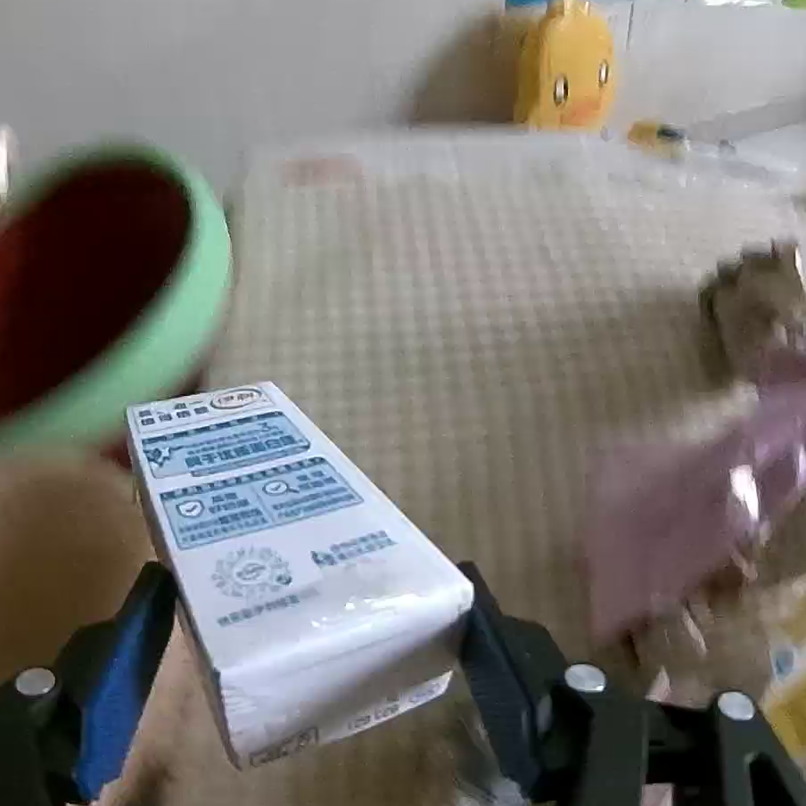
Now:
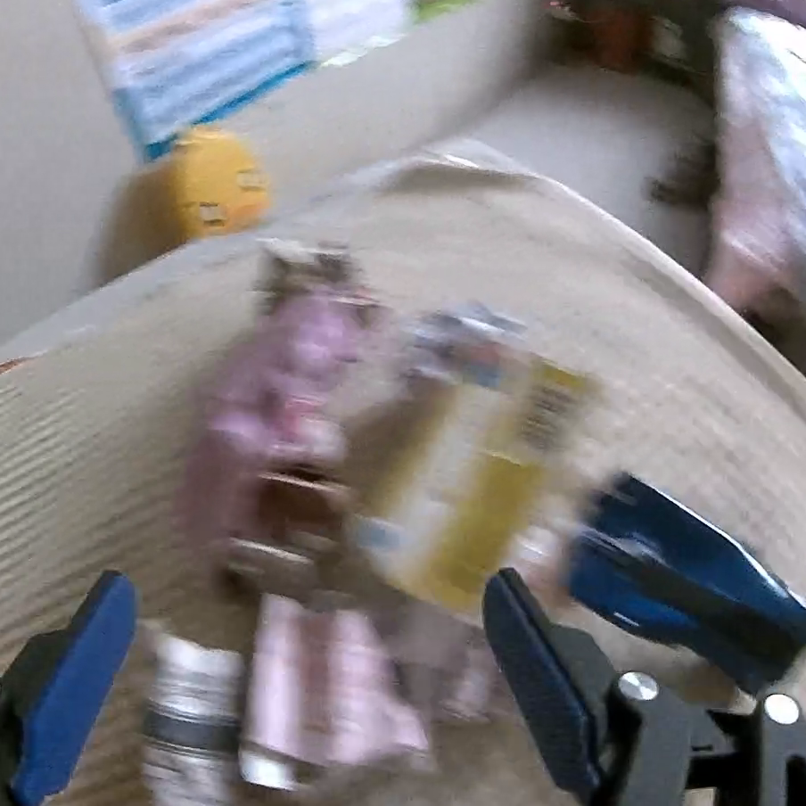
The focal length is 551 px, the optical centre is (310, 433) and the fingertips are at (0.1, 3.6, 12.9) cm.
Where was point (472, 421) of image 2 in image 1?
out of view
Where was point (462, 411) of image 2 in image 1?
out of view
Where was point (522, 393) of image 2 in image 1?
out of view
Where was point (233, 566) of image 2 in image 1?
[650, 628]
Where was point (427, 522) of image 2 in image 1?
out of view
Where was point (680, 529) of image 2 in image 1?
out of view
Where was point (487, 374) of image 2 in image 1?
out of view
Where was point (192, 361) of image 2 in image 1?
[585, 286]
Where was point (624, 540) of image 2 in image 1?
out of view
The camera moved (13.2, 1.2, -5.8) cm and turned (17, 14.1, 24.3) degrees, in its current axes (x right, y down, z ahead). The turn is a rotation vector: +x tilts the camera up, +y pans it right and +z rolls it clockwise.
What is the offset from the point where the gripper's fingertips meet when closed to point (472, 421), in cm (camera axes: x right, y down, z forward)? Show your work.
In image 1: out of view, so can't triangulate
Depth by eye ~ 21.8 cm
Right of the camera ~ 6.6 cm
Down from the camera ~ -0.5 cm
Offset = (right, down, depth) - fingertips = (6.6, -0.5, 21.8) - (0.1, 3.6, 12.9) = (6.5, -4.1, 8.9) cm
Would the fingertips close on that exact spot? no
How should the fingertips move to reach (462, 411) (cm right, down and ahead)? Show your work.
In image 1: out of view, so can't triangulate
Depth by eye ~ 21.9 cm
Right of the camera ~ 6.2 cm
Down from the camera ~ -0.9 cm
Offset = (right, down, depth) - fingertips = (6.2, -0.9, 21.9) - (0.1, 3.6, 12.9) = (6.1, -4.5, 9.0) cm
Would the fingertips close on that exact spot? no
